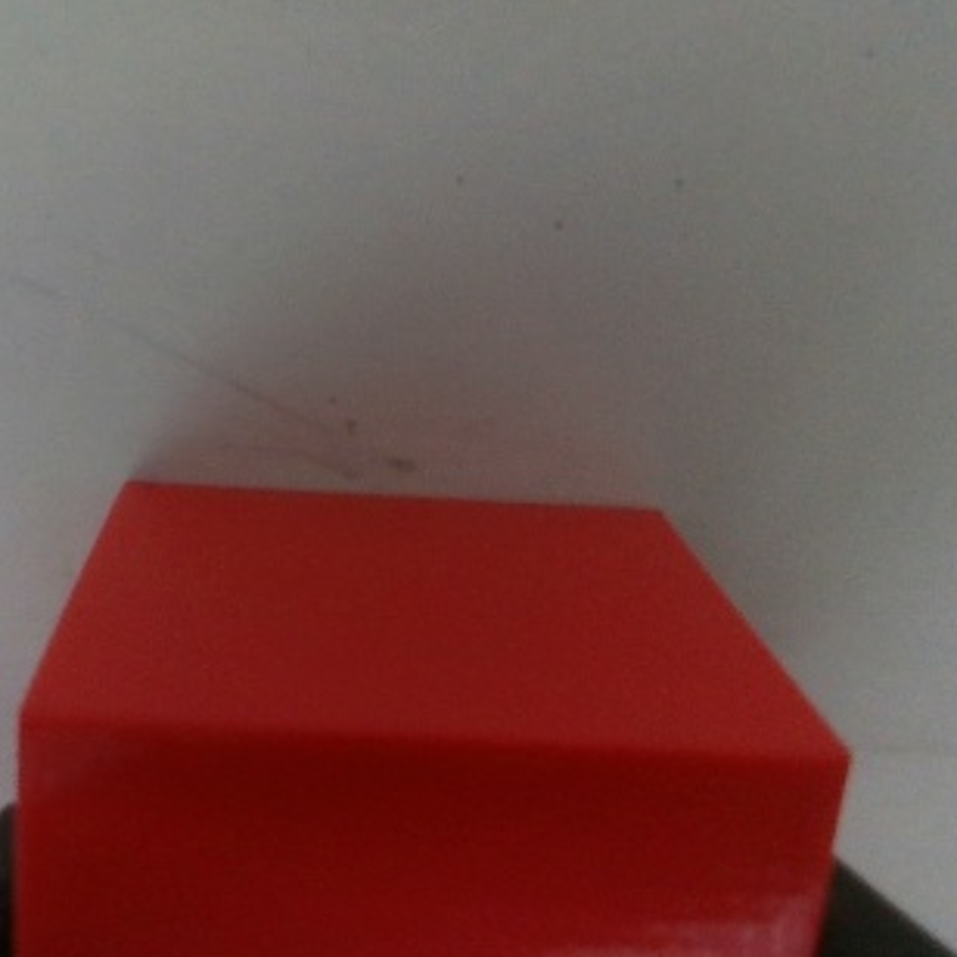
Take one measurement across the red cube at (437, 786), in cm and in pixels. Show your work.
Actual size ≈ 4.9 cm
Endpoints: (20, 786), (843, 786)
Apparent size = 843 - 20 = 823 px
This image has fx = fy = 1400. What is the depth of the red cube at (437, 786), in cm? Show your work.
Distance = focal length × actual size / apparent size = 1400 × 4.9 / 823 = 8.3 cm
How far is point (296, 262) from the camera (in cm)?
11.9
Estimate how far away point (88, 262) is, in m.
0.119
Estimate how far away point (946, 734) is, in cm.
13.3
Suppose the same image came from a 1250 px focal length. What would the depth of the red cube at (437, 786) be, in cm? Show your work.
Distance = focal length × actual size / apparent size = 1250 × 4.9 / 823 = 7.4 cm
